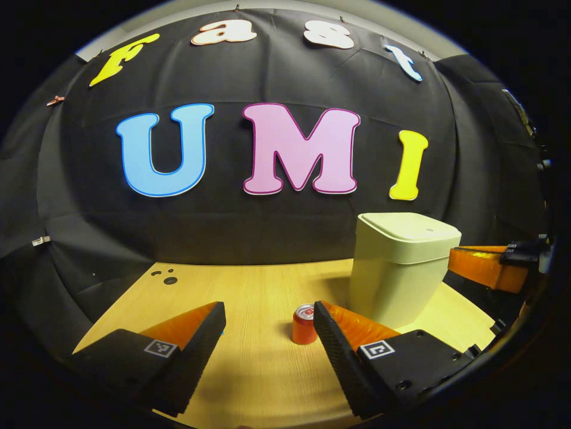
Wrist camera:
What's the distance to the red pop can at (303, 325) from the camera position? approximately 12.4 inches
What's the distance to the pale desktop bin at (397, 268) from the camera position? approximately 10.8 inches
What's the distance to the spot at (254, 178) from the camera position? approximately 21.7 inches
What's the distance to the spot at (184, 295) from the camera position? approximately 20.0 inches
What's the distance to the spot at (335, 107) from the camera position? approximately 19.5 inches
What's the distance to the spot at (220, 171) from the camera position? approximately 20.8 inches
